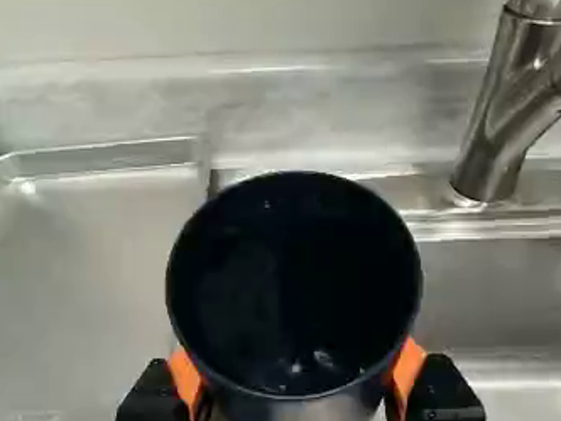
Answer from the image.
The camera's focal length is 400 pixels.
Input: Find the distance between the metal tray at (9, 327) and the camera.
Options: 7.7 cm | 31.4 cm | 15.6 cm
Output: 31.4 cm
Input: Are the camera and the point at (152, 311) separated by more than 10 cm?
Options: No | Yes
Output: Yes
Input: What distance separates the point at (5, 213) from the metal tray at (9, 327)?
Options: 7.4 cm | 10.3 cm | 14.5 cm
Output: 14.5 cm
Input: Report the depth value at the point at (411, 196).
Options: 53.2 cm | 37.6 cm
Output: 37.6 cm
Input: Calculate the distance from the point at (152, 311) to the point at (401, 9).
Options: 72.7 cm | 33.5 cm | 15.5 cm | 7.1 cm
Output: 33.5 cm
